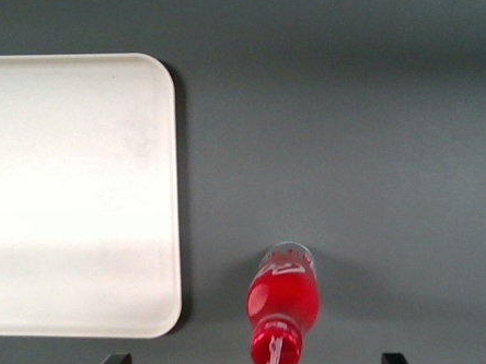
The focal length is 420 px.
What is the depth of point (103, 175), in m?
0.398
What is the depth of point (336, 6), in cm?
37.3
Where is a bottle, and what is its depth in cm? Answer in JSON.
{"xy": [281, 295], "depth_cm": 26.7}
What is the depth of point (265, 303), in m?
0.264
